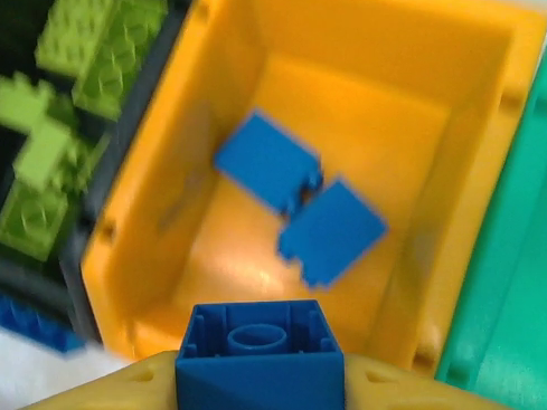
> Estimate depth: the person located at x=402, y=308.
No person in this image
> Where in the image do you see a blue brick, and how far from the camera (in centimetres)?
x=15, y=313, 21.6 cm
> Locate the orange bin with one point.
x=378, y=63
